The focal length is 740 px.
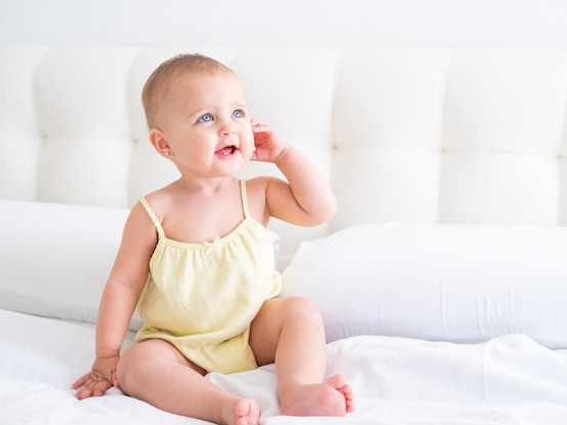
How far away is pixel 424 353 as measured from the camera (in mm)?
1125

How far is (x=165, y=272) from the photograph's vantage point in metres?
1.25

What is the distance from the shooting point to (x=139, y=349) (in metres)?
1.19

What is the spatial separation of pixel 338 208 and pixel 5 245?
723mm

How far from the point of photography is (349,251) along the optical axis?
137 cm

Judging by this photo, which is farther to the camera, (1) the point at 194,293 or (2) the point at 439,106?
(2) the point at 439,106

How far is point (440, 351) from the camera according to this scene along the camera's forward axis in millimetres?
1130

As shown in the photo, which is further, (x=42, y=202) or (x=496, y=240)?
(x=42, y=202)

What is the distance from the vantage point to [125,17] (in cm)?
207

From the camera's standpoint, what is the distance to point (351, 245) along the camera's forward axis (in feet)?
4.58

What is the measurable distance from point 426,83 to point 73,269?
0.85 metres

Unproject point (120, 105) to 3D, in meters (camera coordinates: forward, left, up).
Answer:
(1.84, 0.40, 0.27)

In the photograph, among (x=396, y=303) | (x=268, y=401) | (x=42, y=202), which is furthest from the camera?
(x=42, y=202)

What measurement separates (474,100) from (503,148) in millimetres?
121

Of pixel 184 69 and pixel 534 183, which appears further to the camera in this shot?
pixel 534 183

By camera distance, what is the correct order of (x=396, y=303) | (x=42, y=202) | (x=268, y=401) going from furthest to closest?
(x=42, y=202) → (x=396, y=303) → (x=268, y=401)

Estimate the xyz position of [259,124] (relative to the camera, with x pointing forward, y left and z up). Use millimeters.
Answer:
(1302, 42, 154)

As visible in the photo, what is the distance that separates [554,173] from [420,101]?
330 millimetres

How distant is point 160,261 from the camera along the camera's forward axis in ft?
4.13

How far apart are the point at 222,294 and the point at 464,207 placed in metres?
0.64

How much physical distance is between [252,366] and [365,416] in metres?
0.32

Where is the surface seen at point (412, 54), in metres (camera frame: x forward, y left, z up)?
(1.69, -0.30, 0.36)

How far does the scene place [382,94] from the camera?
1.65 metres
